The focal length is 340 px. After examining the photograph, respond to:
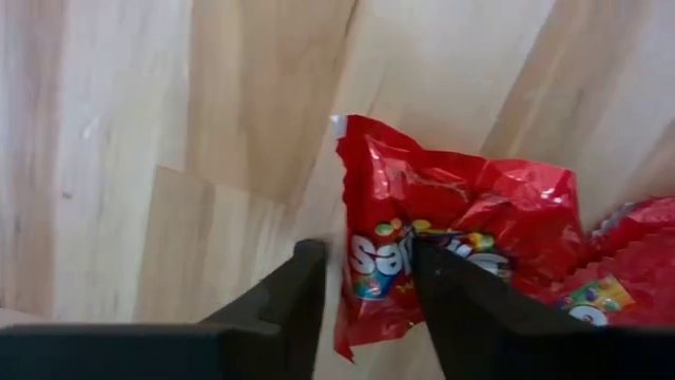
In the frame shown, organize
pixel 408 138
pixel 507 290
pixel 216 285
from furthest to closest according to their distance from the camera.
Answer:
pixel 216 285 > pixel 408 138 > pixel 507 290

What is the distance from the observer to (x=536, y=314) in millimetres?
61

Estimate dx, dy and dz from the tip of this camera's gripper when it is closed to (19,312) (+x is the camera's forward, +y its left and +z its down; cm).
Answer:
(0.8, 12.2, 2.3)

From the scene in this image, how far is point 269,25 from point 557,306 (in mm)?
112

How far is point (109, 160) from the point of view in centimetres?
9.8

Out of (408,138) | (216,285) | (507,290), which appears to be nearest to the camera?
(507,290)

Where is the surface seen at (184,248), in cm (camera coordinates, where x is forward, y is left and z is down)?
(10.9, 5.0, 1.8)

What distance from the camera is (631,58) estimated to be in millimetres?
89

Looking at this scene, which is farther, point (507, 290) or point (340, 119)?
point (340, 119)

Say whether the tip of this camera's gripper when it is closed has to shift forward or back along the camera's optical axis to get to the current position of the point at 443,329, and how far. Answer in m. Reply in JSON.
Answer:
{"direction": "back", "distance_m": 0.026}

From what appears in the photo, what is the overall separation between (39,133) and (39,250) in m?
0.040

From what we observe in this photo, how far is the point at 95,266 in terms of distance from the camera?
4.37 inches

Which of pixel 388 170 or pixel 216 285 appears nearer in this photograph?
pixel 388 170

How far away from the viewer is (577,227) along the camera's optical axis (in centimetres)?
9.4

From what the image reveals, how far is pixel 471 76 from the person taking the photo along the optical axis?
9.0 centimetres

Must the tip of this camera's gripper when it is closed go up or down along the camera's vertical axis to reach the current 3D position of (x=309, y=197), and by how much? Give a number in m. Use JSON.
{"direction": "up", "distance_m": 0.018}

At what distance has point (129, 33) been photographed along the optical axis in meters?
0.085

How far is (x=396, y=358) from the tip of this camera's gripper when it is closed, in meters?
0.047

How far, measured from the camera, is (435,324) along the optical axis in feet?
0.291

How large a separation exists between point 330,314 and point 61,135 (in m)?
0.098

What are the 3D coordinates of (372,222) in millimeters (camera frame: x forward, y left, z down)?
(92, -9, 8)

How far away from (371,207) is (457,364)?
0.137ft

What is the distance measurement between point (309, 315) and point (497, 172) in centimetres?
6.0

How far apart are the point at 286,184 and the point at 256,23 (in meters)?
0.043

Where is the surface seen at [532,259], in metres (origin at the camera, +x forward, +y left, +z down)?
(0.096, -0.054, 0.019)

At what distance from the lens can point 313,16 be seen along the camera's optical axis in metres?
0.085

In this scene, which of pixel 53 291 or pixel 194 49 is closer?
pixel 194 49
